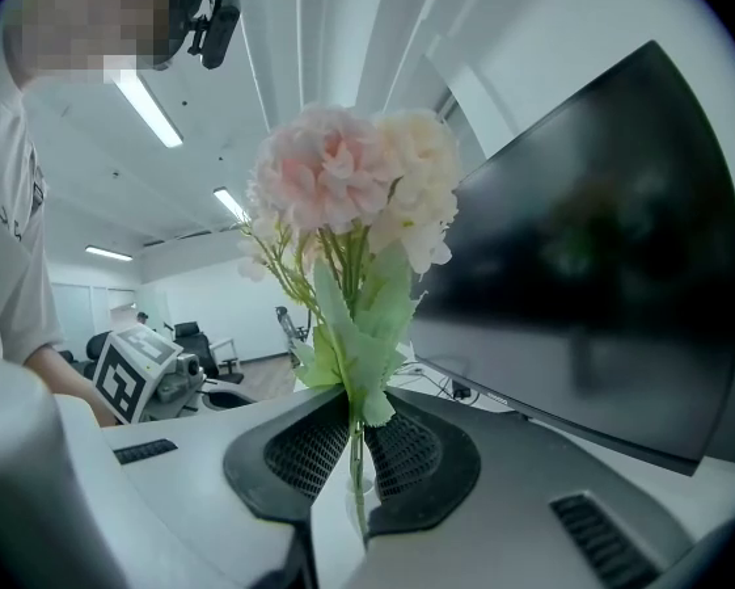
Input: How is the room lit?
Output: The room is brightly lit by long white ceiling lights.
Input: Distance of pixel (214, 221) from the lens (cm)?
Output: 342.8 cm
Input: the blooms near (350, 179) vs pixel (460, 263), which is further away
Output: Pixel (460, 263)
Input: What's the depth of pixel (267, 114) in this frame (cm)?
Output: 68.1 cm
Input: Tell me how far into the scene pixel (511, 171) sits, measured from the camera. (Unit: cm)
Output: 17.3 cm
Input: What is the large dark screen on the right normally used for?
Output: Showing a computer's display.
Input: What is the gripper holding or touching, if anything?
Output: The gripper's dark jaws are closed around the lower stem of a bunch of flowers.
